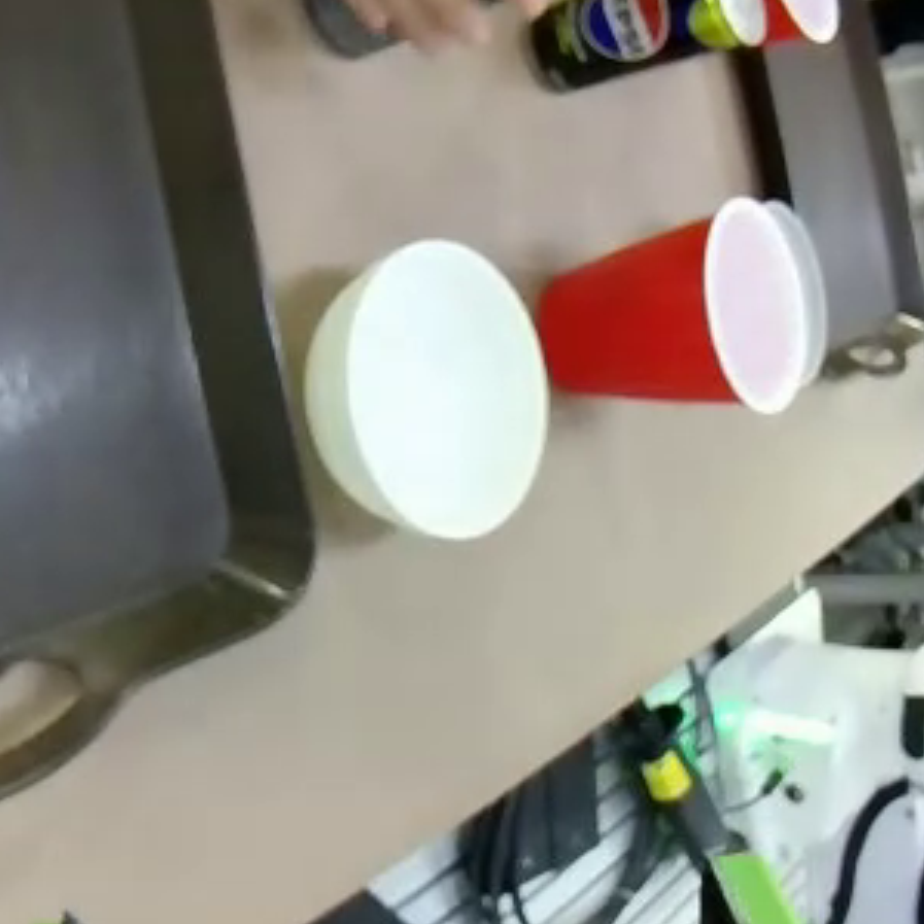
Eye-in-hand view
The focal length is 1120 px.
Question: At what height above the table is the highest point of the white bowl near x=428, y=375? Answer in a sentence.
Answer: Its top is 1.9 inches up.

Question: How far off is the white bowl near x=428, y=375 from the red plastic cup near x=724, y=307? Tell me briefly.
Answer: About 6.5 inches.

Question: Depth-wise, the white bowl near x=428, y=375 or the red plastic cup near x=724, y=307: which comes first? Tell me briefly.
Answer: The white bowl, I think.

